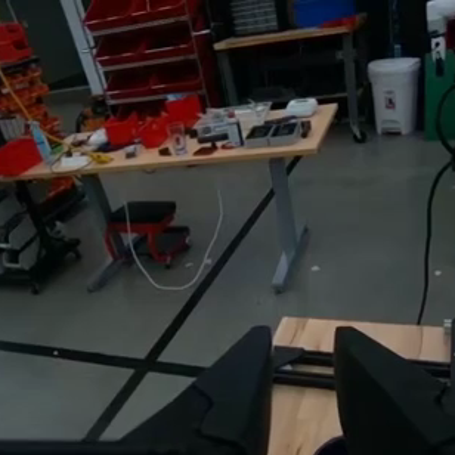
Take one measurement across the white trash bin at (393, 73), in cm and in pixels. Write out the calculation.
Physical span ≈ 68.7 cm
Opposite edges: (394, 59), (394, 132)
Span in the image = 132 − 59 = 73 px
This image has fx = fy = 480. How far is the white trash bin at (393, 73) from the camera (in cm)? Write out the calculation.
Distance = focal length × physical span ÷ span in the image = 480 × 68.7 ÷ 73 = 451.7 cm
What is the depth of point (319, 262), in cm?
299.8
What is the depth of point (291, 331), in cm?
100.1
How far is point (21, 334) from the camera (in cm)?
286.5
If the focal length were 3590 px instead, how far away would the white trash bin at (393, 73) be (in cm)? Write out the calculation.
Distance = focal length × physical span ÷ span in the image = 3590 × 68.7 ÷ 73 = 3378.5 cm
